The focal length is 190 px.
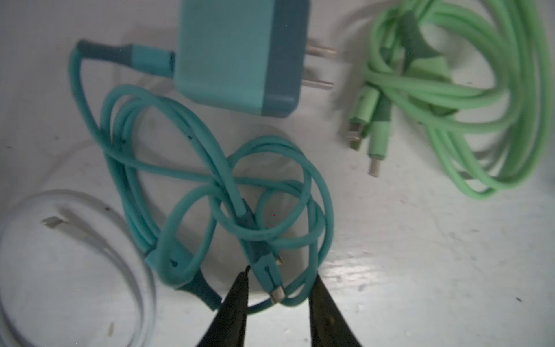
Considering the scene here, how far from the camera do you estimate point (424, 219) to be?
0.102 m

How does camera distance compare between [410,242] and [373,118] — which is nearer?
[373,118]

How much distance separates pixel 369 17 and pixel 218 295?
0.493 ft

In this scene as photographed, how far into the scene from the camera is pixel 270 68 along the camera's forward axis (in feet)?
0.225

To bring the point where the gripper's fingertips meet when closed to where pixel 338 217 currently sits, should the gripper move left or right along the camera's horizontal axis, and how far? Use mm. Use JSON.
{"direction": "right", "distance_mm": 34}

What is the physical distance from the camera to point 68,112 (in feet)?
0.314

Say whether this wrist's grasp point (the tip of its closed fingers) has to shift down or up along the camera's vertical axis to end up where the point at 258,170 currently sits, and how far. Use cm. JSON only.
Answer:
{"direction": "up", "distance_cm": 5.1}

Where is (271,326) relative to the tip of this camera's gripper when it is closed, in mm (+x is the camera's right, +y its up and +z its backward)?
(-2, -30, -14)

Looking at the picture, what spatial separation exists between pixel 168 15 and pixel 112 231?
10.5cm

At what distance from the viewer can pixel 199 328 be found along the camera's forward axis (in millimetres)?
107

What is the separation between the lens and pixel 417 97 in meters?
0.073

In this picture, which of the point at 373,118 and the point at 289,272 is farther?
the point at 289,272

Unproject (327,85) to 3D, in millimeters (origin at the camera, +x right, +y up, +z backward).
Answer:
(25, 38, -95)

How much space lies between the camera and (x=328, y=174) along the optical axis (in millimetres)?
100

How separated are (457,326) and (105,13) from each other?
23.7 centimetres

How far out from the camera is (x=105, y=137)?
0.091 m

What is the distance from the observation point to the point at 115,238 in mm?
102

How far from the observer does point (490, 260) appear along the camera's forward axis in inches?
4.13

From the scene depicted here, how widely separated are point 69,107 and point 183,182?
0.211 ft

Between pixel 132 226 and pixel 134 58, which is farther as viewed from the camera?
pixel 132 226

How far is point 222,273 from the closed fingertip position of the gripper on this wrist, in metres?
0.030

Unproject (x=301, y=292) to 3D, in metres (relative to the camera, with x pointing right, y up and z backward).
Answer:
(0.011, -0.050, -0.086)

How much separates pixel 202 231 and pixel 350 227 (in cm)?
7.8

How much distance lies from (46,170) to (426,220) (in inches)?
7.76

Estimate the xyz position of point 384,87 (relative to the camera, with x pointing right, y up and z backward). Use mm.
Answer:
(42, 30, -77)
